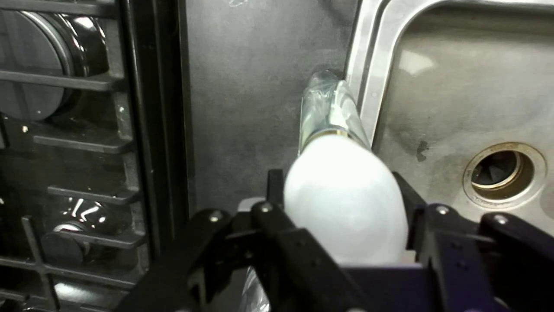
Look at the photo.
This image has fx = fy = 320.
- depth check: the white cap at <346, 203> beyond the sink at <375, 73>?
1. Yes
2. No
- 2
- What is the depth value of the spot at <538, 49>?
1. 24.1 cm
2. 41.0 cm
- 2
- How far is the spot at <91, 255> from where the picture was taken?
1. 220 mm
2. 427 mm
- 2
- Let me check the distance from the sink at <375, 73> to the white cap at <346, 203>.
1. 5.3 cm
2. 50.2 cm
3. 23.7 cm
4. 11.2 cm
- 3
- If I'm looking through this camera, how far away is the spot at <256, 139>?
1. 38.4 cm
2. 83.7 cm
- 1
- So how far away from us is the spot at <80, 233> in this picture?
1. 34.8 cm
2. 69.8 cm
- 1
